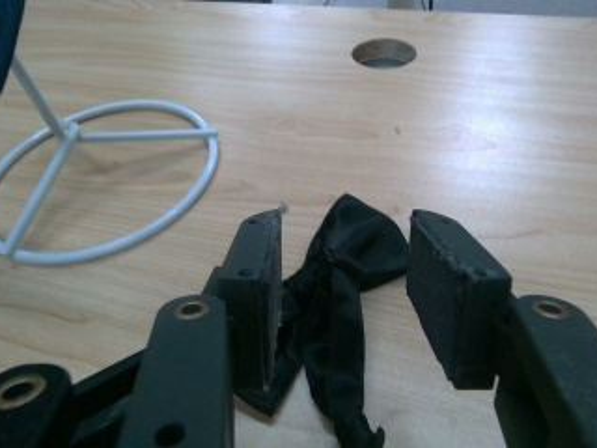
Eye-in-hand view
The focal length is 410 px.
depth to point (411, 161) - 8.9 in
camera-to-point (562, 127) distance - 9.1 in
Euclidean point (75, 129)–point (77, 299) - 3.7 in
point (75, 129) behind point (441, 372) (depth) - 2.9 in
